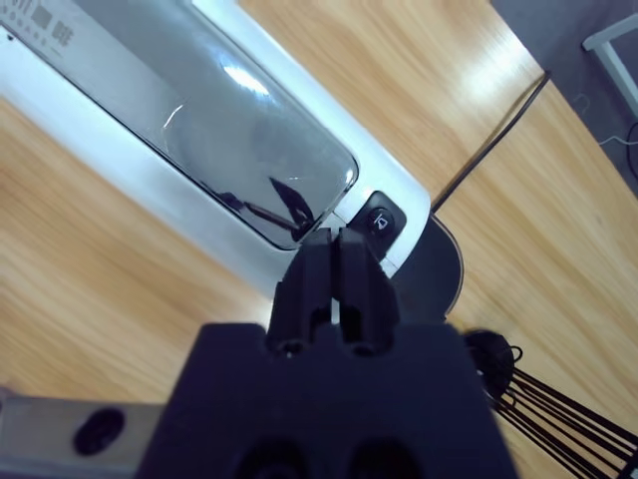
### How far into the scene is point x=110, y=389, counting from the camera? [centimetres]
Close to 31 centimetres.

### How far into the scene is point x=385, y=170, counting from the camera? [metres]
Roughly 0.13 metres from the viewpoint.

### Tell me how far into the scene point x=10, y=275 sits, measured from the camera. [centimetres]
Roughly 28 centimetres from the viewpoint.

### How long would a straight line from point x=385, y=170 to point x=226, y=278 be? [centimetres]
Close to 25 centimetres.

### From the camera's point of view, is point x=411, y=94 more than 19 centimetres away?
yes

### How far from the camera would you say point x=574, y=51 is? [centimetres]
I'd estimate 125 centimetres.

